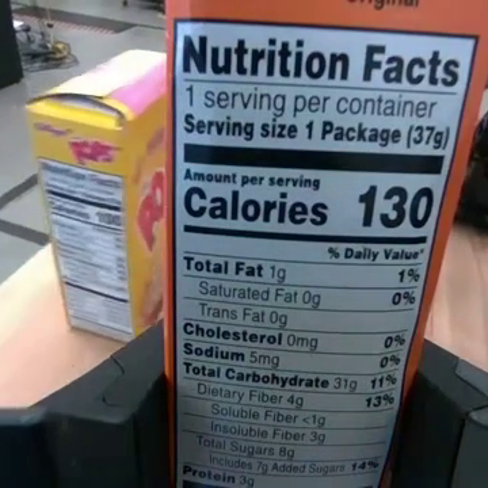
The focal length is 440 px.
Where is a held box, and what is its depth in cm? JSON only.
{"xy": [304, 258], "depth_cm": 6.0}
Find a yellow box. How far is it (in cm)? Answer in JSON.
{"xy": [105, 204], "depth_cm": 17.2}
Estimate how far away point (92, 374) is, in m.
0.07
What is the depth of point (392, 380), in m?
0.07
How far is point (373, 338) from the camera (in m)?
0.06
